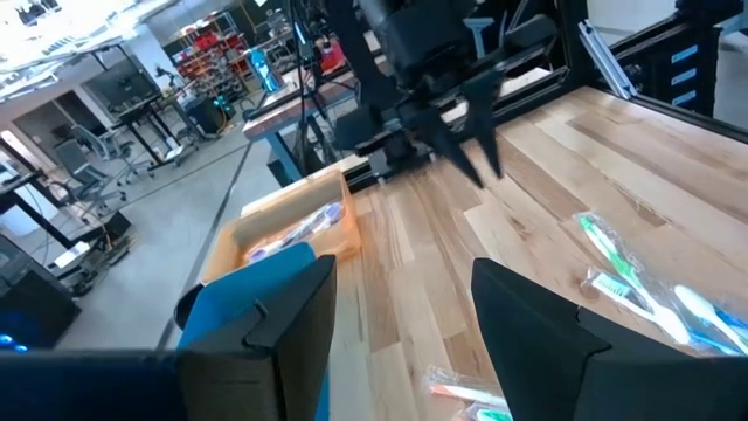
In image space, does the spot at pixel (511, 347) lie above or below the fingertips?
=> below
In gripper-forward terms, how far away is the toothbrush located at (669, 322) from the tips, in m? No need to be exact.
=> 0.16 meters
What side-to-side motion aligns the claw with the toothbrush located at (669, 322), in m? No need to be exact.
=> right 0.23 meters
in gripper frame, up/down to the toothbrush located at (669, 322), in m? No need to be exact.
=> down 0.13 meters
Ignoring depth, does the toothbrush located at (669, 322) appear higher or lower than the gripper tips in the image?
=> lower
